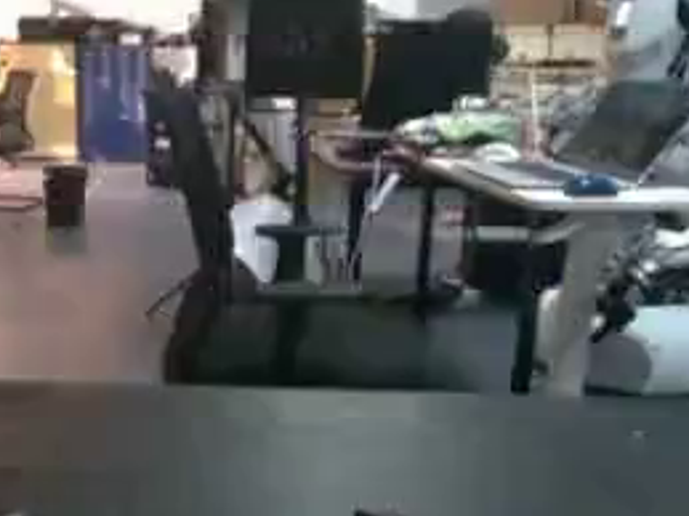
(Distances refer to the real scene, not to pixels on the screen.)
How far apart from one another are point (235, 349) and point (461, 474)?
3.908 ft

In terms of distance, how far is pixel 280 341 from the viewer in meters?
1.71

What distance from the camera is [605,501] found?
1.874 feet

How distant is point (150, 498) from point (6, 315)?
10.511 feet

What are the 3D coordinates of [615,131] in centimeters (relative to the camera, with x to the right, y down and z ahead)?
(56.7, -26.7, 206.5)

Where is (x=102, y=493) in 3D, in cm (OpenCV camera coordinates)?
(-15.0, 14.7, 51.8)

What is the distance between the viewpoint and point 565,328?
1.88 metres

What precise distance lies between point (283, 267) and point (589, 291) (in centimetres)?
67.2

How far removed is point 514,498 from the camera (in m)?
0.56

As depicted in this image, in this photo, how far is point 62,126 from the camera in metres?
5.79

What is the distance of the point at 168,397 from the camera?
678mm

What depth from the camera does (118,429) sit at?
609mm

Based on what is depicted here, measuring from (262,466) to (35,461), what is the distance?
152 mm

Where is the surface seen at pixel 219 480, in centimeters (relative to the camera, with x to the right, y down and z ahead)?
(-8.0, 14.3, 54.9)

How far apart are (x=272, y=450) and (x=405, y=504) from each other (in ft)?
0.34

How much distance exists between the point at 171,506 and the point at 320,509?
9.0cm

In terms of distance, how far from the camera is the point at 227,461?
57.5 cm

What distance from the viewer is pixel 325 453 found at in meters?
0.60
